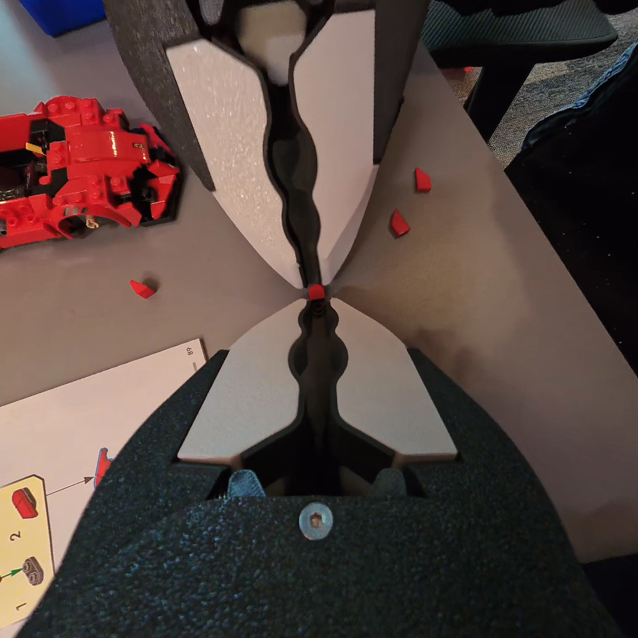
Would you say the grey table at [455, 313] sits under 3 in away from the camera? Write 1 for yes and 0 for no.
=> 0
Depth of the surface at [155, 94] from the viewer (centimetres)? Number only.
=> 9.3
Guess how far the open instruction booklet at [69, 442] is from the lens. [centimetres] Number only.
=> 12.6
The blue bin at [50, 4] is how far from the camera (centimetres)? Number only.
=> 17.8
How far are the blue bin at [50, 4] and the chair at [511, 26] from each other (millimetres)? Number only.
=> 358
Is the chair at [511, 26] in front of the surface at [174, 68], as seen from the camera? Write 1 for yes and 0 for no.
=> 0
